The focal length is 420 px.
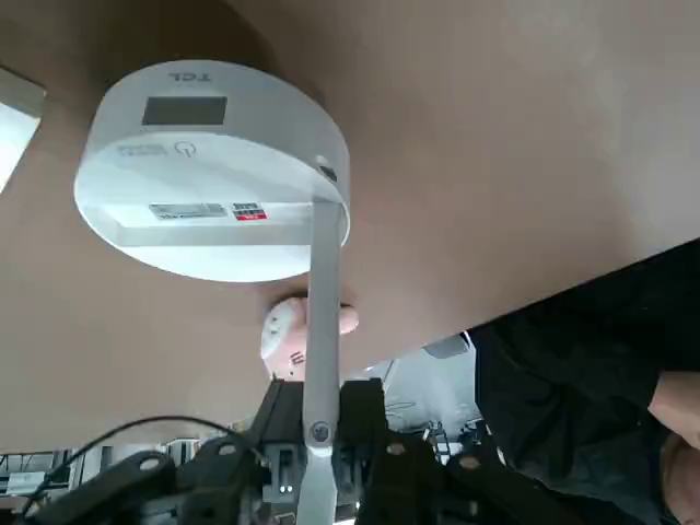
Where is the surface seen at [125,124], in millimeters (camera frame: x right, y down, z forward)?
(-77, -48, 142)

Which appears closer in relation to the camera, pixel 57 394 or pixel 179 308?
pixel 179 308

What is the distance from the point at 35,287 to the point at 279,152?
0.279 meters

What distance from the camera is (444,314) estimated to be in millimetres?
499

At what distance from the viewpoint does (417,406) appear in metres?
4.991

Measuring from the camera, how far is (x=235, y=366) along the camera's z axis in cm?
53.6

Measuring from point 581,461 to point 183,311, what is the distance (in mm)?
599

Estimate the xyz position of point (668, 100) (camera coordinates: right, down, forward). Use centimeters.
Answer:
(19.2, -10.2, 25.6)

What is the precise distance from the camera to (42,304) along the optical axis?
0.338m

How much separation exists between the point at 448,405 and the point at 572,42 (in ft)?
17.830

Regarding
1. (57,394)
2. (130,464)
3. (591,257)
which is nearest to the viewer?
(130,464)

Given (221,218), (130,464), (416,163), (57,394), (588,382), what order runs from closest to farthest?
1. (130,464)
2. (221,218)
3. (416,163)
4. (57,394)
5. (588,382)

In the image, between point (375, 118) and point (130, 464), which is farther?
point (375, 118)

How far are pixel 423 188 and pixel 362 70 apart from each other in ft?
0.345

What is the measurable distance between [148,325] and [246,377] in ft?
0.692

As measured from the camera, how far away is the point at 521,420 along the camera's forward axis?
682mm

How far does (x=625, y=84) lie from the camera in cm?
24.0

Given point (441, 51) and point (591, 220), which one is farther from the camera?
point (591, 220)

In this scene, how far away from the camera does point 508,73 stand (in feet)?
0.723

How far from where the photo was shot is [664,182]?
33.2cm

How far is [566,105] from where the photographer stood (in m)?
0.246

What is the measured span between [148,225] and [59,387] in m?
0.436

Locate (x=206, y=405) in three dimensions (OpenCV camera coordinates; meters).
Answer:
(-0.233, 0.219, 0.667)
